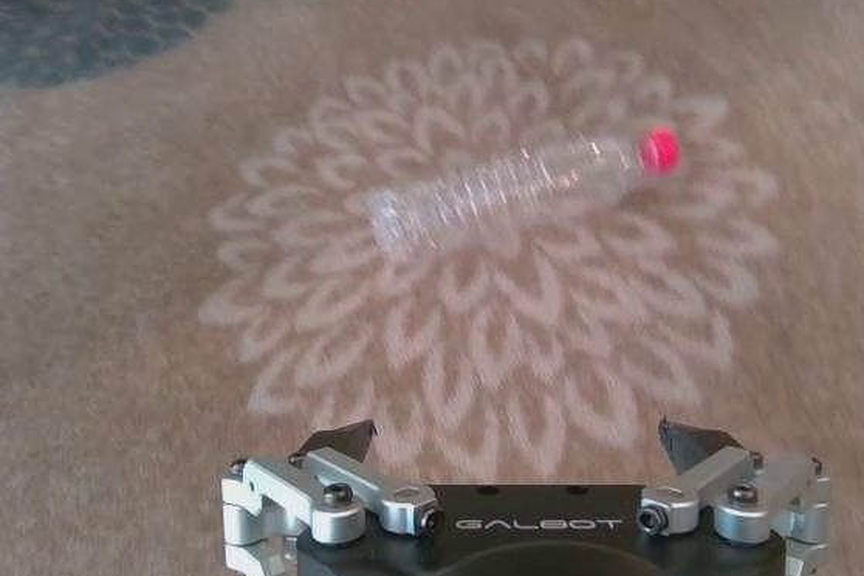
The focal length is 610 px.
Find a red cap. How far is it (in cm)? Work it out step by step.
Position in the image: (658, 149)
Edges: (659, 129), (659, 174)
Size in pixels = 174 - 129 = 45 px
True size ≈ 3.3 cm
Distance = focal length * true size / size in pixels = 610 * 3.3 / 45 = 44.7 cm
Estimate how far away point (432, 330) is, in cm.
43.0
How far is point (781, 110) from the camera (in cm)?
51.4
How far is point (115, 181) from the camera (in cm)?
56.0
